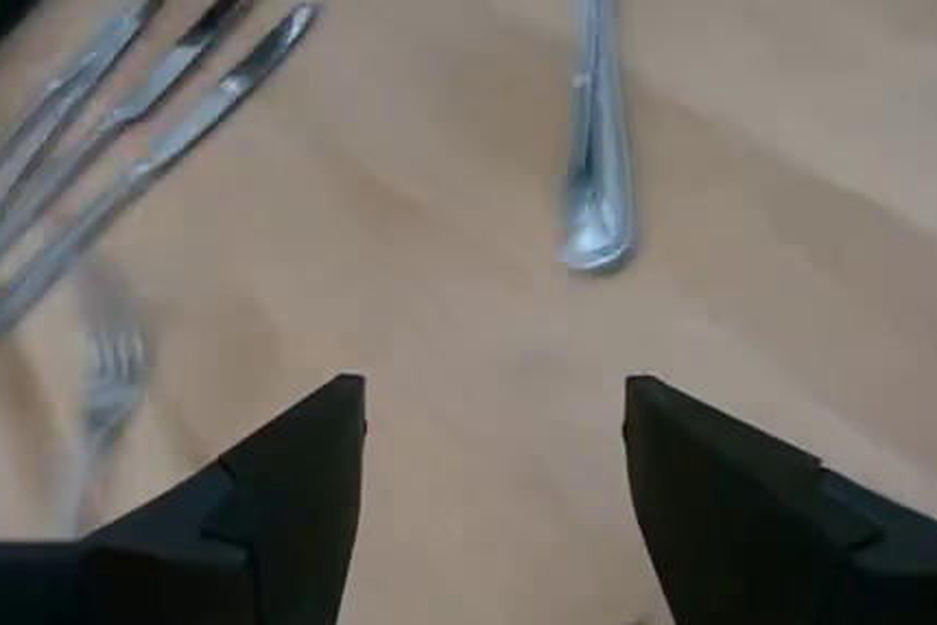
(1) What lateral offset do the fingertips have to make up to be aligned with the knife at x=7, y=304? Answer in a sentence.
Solution: With respect to the gripper tips, the lateral displacement of the knife at x=7, y=304 is 203 millimetres to the left.
(2) Along the tool's pointing axis, how far past the tip is the knife at x=7, y=304? Answer in a sentence.
Solution: The approach depth from the fingertips to the knife at x=7, y=304 is about 198 millimetres.
